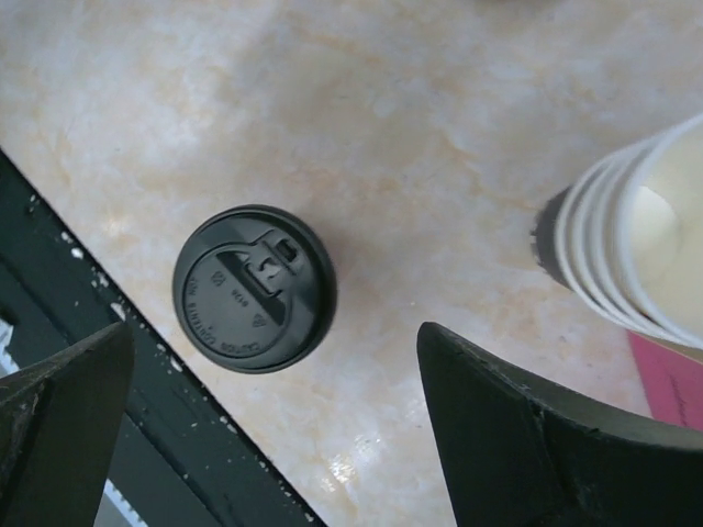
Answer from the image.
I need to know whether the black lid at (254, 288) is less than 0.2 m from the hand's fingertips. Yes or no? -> Yes
